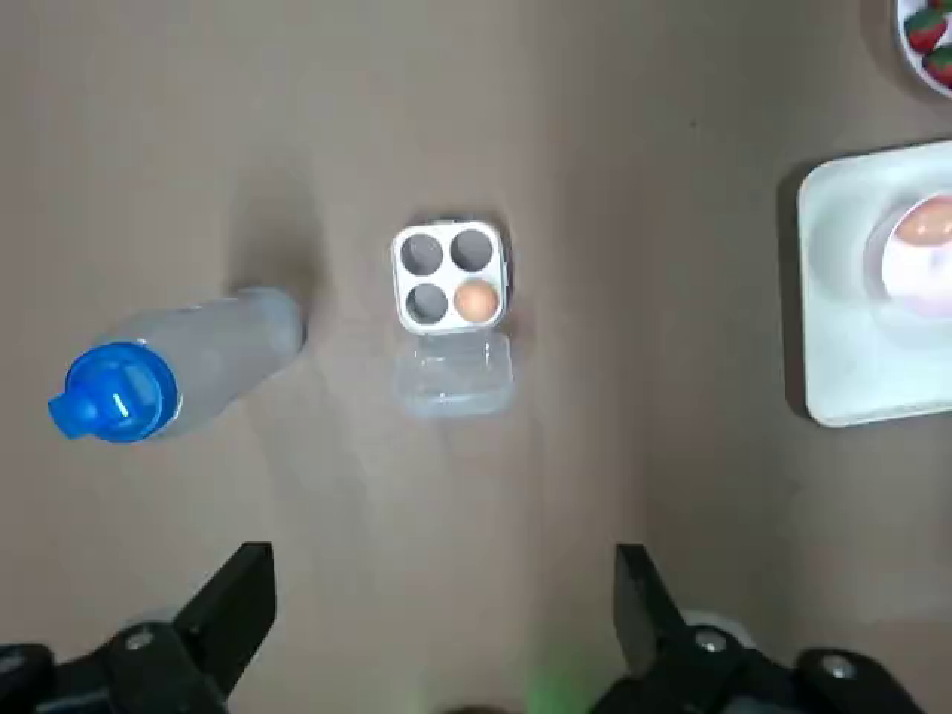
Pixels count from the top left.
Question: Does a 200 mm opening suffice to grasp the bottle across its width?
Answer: Yes.

